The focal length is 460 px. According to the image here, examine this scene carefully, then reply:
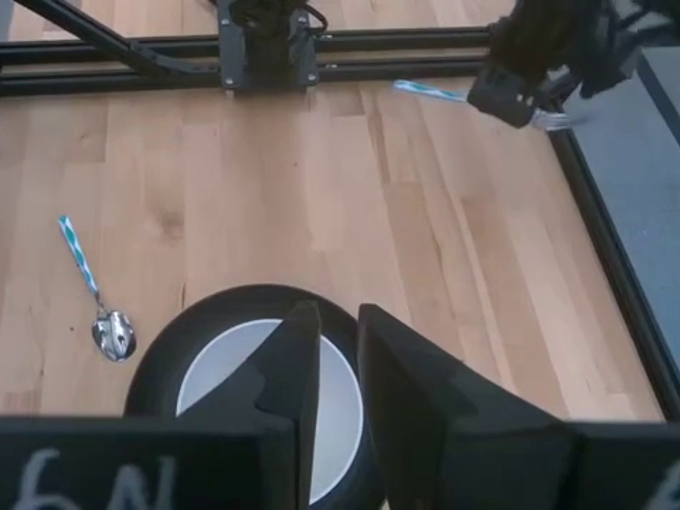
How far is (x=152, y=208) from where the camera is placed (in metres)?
0.51

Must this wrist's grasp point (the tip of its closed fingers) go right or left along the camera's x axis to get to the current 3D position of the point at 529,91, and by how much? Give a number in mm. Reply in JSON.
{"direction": "right", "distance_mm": 159}

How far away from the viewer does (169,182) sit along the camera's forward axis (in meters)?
0.53

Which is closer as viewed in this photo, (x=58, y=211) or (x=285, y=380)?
(x=285, y=380)

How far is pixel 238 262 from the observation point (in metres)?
0.50

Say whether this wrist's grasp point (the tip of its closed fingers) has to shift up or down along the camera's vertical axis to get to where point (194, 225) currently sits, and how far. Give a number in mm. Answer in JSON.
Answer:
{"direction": "up", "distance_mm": 52}

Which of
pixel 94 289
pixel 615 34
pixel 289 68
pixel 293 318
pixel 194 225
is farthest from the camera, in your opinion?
pixel 289 68

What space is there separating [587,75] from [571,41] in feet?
0.11

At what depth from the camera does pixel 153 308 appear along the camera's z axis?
1.533 feet

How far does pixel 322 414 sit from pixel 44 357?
28.2 cm

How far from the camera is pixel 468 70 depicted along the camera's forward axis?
66.9 centimetres

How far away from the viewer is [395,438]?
7.8 cm

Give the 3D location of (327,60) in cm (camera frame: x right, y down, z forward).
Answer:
(-1.8, -27.1, 64.0)

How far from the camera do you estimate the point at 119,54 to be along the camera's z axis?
0.52 meters

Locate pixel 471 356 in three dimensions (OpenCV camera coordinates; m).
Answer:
(0.137, 0.107, 0.499)

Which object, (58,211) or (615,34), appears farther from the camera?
(58,211)

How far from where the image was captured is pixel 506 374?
0.50 metres

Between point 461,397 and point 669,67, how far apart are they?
96.89 inches

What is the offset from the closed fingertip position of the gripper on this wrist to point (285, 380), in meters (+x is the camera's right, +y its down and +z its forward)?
(-0.008, 0.000, -0.041)

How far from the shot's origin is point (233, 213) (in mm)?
528

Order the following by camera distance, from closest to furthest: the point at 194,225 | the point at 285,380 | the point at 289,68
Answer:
the point at 285,380 → the point at 194,225 → the point at 289,68

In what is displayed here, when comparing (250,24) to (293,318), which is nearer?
(293,318)

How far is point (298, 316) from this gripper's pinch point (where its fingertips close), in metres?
0.02

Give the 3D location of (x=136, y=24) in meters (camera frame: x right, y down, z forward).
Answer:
(-0.291, -0.330, 0.630)

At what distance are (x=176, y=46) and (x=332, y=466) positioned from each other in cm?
54.6

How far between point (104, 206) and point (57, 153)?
9.9 centimetres

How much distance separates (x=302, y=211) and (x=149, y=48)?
1.014 feet
